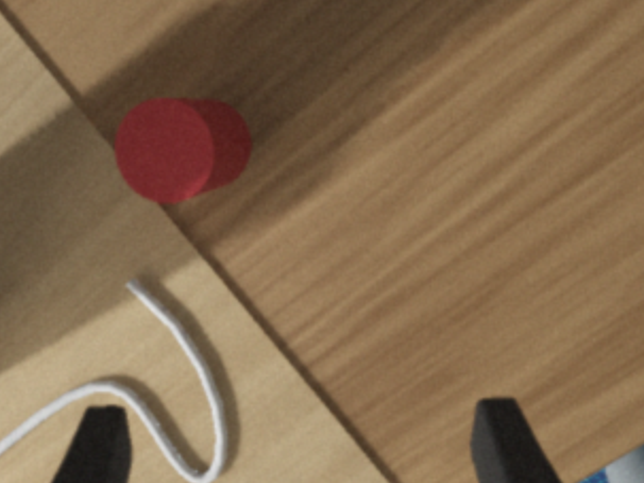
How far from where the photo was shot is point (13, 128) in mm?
276

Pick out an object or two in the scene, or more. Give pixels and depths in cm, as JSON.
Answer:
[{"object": "cylinder", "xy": [181, 147], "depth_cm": 22.5}]

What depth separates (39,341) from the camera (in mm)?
289

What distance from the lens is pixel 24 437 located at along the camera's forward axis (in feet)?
0.974

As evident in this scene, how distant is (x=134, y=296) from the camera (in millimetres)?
279

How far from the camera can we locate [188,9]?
259mm

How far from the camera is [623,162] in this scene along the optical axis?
0.800 feet
